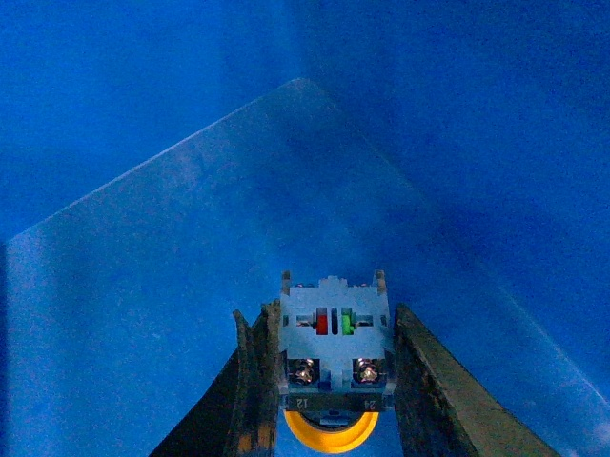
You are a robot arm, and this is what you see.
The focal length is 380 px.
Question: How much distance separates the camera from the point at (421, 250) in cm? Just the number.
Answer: 22.6

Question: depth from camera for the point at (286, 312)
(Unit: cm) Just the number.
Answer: 9.7

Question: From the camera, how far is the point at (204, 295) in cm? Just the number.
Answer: 24.0

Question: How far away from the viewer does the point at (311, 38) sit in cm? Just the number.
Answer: 25.6

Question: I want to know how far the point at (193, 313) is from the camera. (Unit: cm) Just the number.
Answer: 23.6

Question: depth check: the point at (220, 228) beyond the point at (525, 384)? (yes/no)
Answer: yes

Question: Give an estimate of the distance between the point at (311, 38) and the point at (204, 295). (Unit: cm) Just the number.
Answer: 18.6

